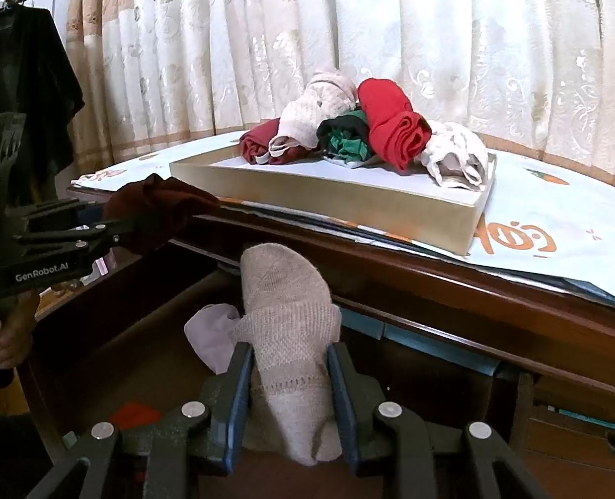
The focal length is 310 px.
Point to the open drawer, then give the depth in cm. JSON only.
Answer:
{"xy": [126, 358], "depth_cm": 27.5}

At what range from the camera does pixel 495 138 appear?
21.55 inches

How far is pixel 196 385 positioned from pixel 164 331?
0.313ft

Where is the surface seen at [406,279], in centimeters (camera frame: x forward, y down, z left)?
(16.5, 1.6, -5.6)

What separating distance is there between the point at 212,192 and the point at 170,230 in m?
0.082

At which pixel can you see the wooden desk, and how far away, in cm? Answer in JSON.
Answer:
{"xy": [508, 308], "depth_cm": 13.5}

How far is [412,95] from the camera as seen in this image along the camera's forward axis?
1.988ft

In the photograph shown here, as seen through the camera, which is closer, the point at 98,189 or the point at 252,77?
the point at 98,189

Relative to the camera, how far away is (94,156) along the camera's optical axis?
132.2cm

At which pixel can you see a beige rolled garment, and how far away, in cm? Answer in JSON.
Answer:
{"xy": [285, 328], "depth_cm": 10.8}

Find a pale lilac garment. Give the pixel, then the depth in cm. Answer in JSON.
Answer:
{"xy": [210, 333], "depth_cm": 27.5}

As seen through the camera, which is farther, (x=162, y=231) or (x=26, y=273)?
(x=162, y=231)

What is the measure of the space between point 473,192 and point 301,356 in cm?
24.6

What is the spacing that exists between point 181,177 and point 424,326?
268 mm

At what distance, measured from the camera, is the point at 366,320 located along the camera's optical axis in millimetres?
311

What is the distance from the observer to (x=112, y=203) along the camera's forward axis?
18.8 cm

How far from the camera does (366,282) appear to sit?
0.617 ft

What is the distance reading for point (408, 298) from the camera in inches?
6.92

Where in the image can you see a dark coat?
(12, 90)

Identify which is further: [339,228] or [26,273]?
[339,228]

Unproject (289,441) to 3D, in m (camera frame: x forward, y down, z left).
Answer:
(0.087, 0.063, 0.005)

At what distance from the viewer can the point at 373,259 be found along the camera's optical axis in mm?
173
